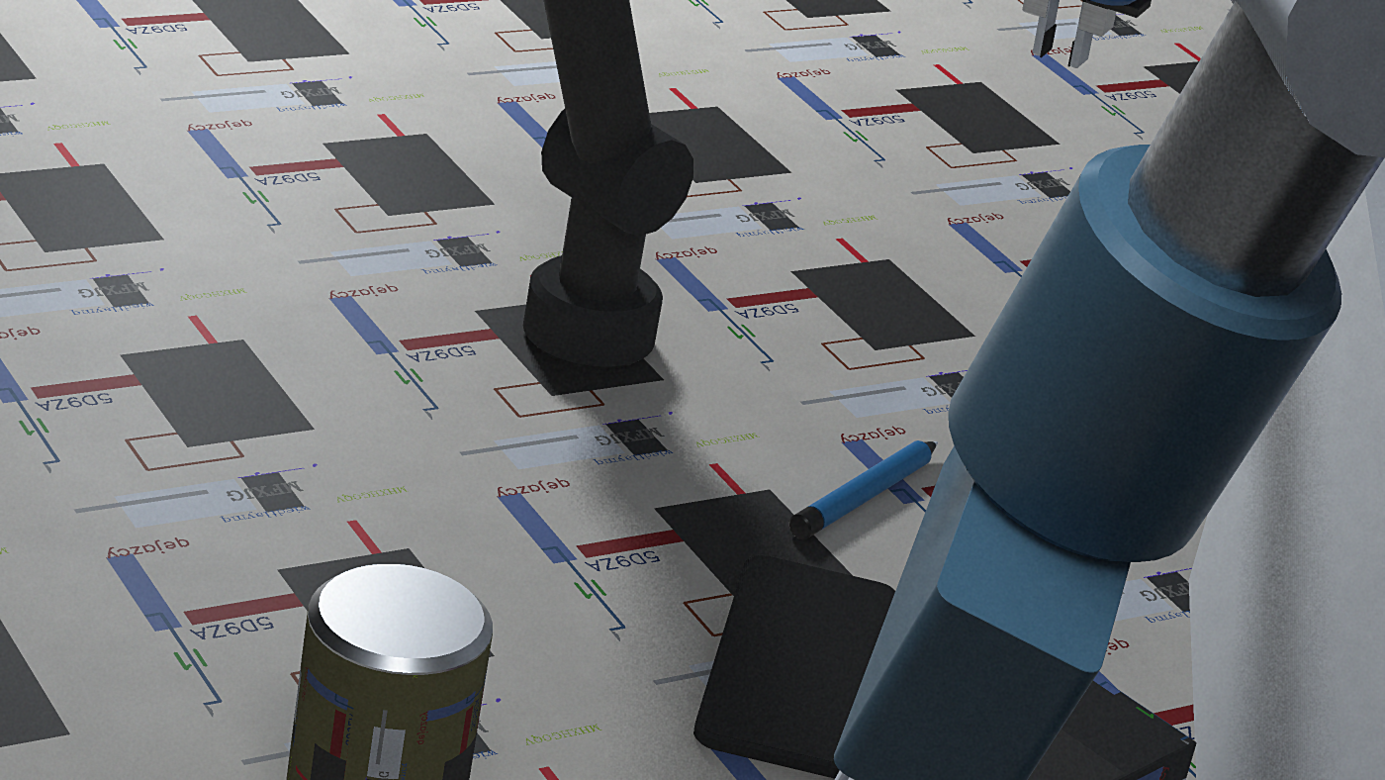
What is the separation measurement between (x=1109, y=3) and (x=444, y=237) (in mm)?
407

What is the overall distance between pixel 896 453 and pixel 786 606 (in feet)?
0.525

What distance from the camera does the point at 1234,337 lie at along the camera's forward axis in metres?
0.678

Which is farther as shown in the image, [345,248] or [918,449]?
[345,248]

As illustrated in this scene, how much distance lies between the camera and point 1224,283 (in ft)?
2.237

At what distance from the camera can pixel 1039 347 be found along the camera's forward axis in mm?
701

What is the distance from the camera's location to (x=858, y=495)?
1.626 metres

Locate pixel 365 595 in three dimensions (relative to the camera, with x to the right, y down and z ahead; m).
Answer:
(-0.131, 0.082, 1.301)

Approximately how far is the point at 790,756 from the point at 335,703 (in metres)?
0.240

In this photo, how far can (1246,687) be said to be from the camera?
54.80 inches

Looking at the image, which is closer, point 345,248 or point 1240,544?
point 1240,544

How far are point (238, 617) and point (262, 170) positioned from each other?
44.7cm

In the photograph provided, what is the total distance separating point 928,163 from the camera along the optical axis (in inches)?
78.88

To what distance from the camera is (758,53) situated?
6.911 ft

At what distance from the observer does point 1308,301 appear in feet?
2.269

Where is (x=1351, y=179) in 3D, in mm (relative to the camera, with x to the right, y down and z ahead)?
(135, -43, 670)

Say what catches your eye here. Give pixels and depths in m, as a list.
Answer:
- marker (861, 489): 1.629 m

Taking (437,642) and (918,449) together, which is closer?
(437,642)
